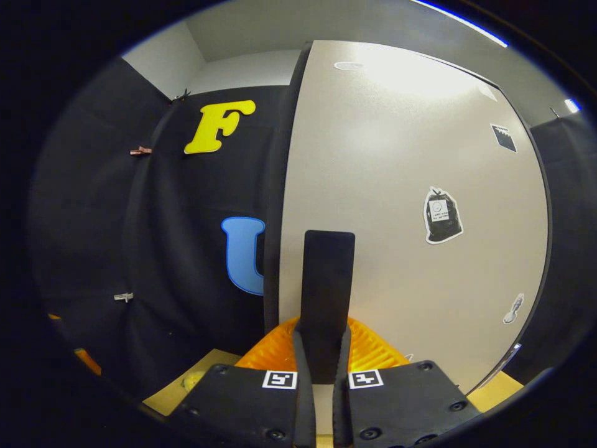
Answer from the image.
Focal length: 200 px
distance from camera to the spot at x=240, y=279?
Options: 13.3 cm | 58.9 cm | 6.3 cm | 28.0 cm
58.9 cm
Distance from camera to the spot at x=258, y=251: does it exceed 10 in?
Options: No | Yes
Yes
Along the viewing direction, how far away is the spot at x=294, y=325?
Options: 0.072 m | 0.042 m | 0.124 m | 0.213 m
0.124 m
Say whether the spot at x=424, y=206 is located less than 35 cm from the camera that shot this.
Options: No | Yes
Yes
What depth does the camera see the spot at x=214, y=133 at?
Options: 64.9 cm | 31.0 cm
64.9 cm
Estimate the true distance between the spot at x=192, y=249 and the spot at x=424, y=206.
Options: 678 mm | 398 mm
678 mm
